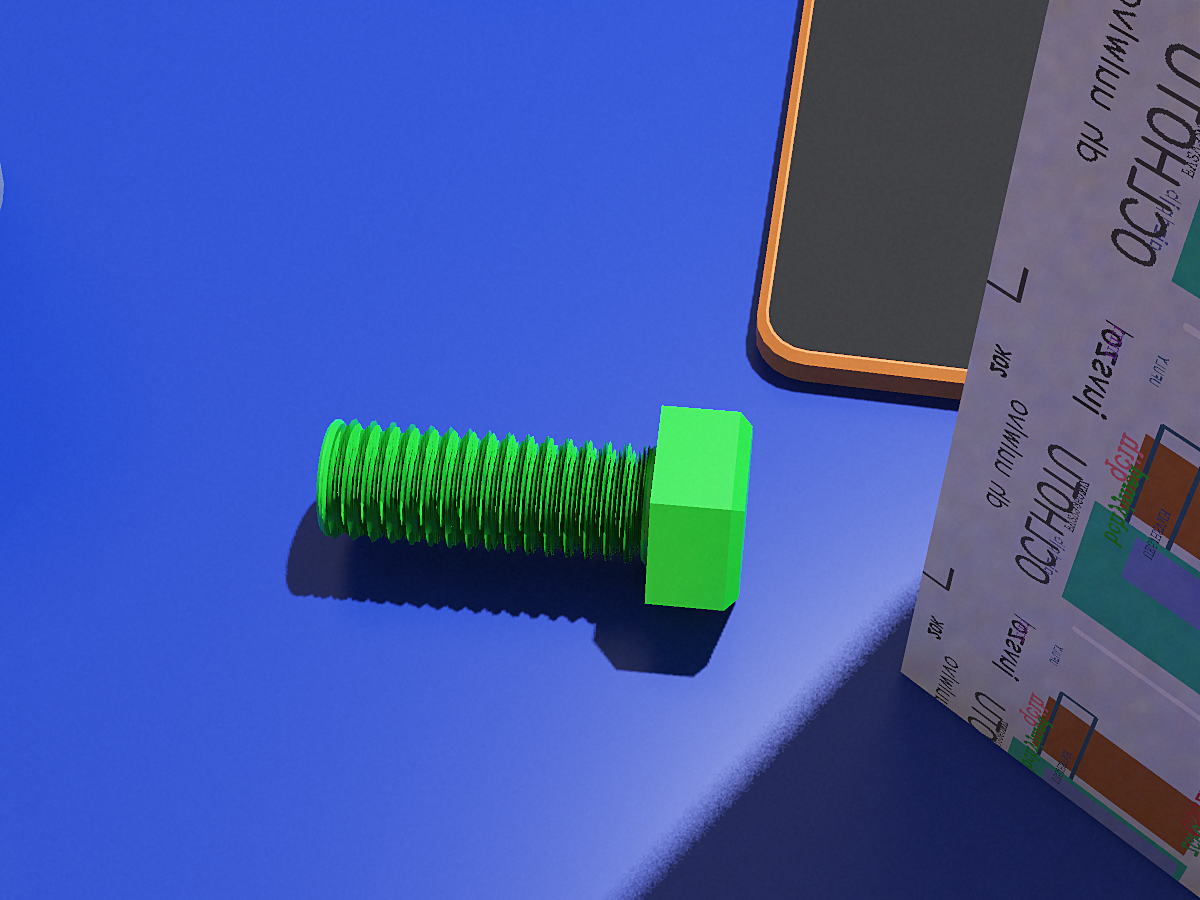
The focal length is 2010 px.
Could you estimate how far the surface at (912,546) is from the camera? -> 33.7 cm
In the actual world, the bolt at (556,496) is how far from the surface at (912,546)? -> 6.2 cm
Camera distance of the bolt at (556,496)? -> 32.0 cm
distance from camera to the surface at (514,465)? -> 32.2 cm
